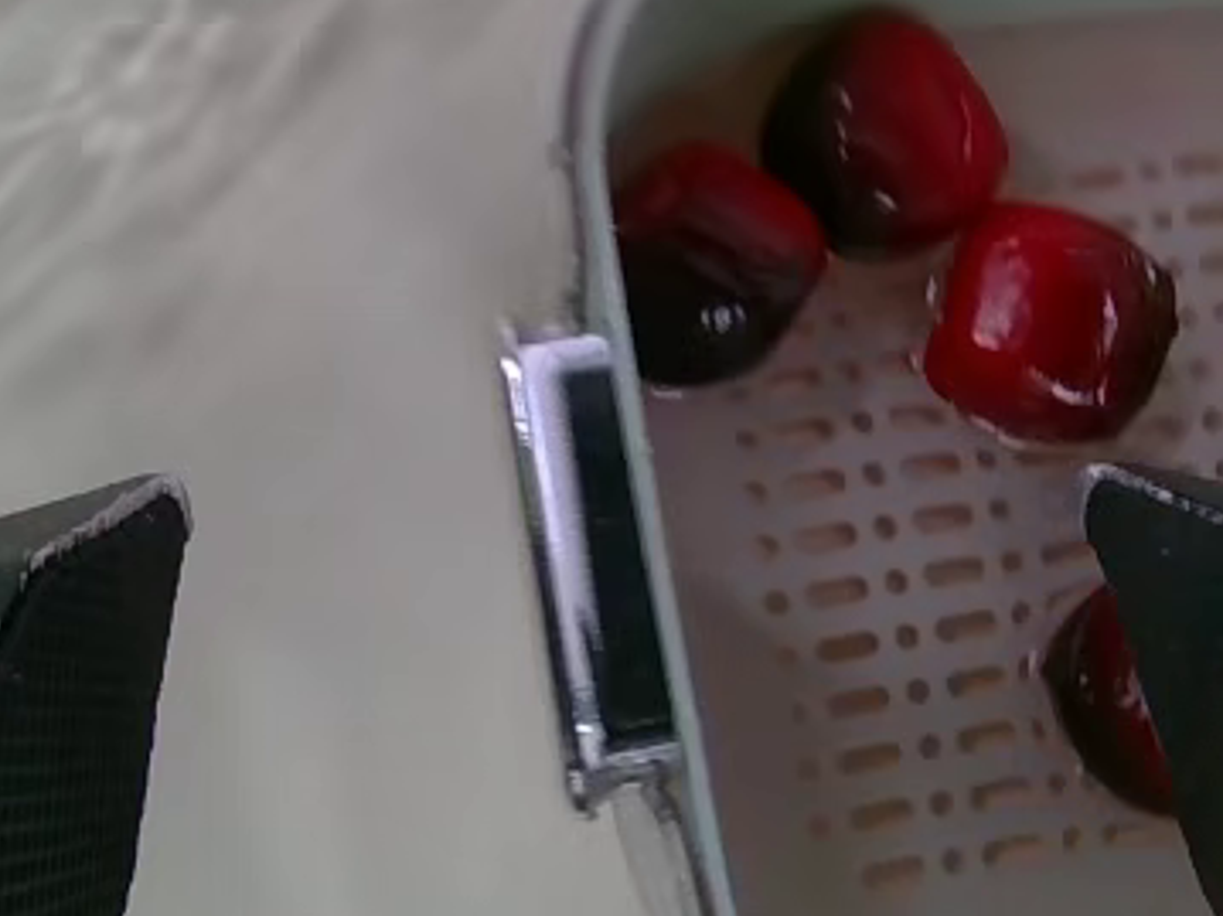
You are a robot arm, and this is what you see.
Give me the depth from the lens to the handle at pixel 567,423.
13.0 centimeters or so.
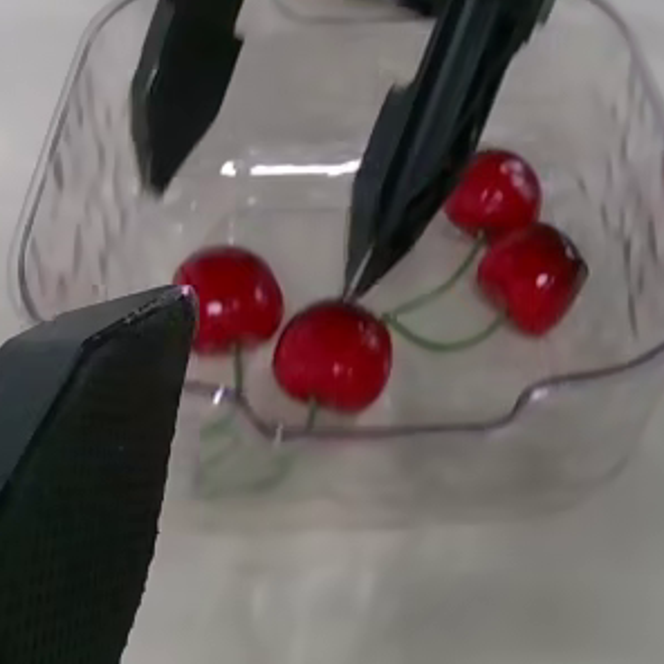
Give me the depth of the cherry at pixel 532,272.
25.3 centimeters or so.
